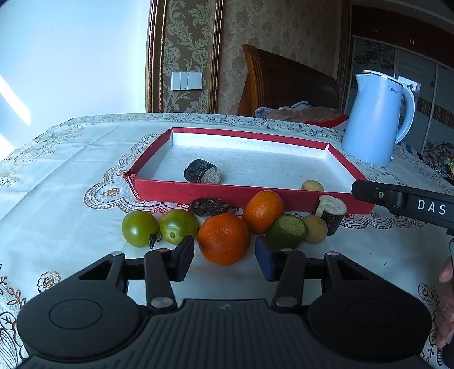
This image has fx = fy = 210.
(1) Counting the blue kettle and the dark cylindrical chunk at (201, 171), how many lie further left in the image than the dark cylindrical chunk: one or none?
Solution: None
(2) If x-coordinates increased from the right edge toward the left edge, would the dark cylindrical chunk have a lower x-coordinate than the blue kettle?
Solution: No
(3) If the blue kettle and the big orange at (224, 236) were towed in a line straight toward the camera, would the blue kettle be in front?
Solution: No
